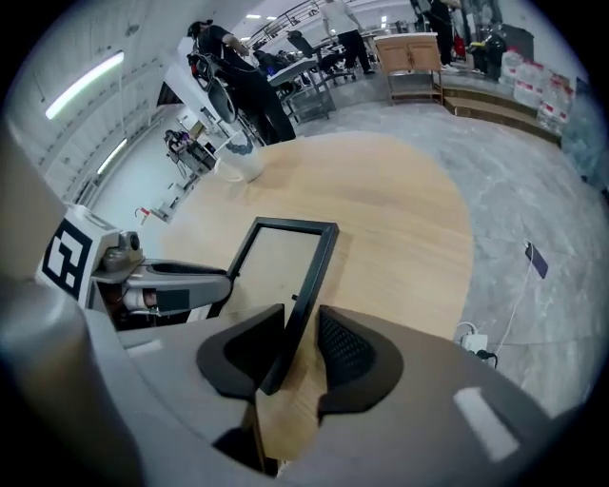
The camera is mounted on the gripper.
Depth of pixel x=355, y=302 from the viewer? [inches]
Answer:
4.1 in.
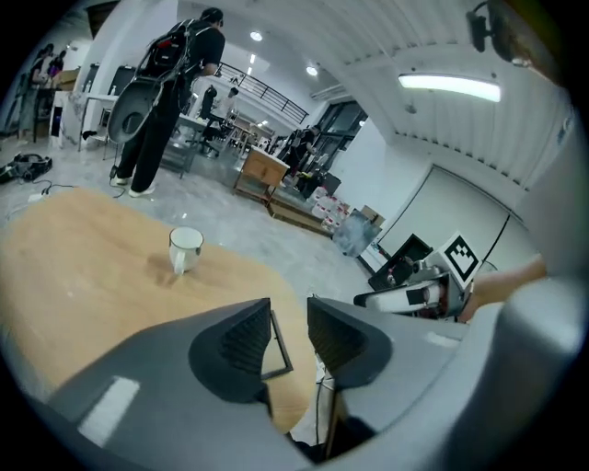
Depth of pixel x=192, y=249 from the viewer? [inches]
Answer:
10.6 in.
